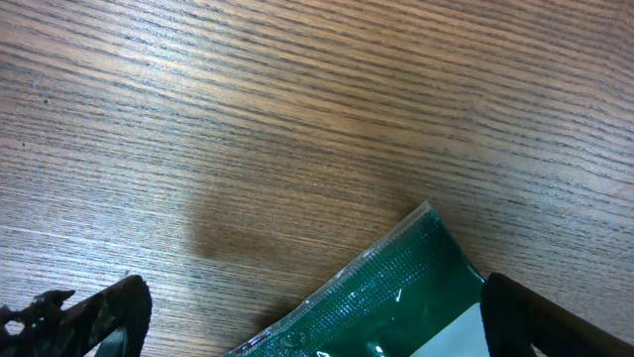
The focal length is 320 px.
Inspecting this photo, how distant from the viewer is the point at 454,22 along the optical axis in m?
0.103

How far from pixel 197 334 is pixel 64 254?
0.187ft

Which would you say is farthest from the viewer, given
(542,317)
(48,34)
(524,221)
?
(524,221)

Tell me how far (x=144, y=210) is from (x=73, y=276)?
0.038m

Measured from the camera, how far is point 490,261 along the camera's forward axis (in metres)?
0.123

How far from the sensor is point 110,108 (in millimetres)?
105

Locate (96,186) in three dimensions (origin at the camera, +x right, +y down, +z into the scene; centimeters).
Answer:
(-7.7, 0.3, 11.0)

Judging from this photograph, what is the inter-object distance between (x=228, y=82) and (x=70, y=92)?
0.051m

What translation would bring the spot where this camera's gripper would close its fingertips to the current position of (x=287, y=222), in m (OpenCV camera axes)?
(-0.010, -0.018, 0.021)

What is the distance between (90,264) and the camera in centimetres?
11.7

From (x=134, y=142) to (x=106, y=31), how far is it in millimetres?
35

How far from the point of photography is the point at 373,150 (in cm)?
11.2

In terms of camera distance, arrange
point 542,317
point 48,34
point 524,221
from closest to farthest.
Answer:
1. point 542,317
2. point 48,34
3. point 524,221

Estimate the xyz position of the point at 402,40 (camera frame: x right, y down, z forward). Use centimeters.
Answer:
(2.7, -4.5, 10.4)

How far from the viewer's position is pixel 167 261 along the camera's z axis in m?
0.118

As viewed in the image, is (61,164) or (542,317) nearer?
(542,317)

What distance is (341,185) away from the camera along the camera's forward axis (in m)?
0.114

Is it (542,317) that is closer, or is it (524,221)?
(542,317)

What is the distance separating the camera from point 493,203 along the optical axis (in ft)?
0.385

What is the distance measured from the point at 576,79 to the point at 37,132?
182 mm

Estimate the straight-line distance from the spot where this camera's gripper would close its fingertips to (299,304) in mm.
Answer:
33

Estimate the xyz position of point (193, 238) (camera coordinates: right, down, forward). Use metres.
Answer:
(-0.045, 0.021, 0.116)

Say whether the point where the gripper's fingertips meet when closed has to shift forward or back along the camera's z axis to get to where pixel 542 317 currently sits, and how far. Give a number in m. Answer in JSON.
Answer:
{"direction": "back", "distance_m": 0.024}

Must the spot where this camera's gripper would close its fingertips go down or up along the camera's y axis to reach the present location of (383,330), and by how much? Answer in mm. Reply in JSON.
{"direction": "down", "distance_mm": 24}

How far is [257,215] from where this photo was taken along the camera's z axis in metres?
0.115
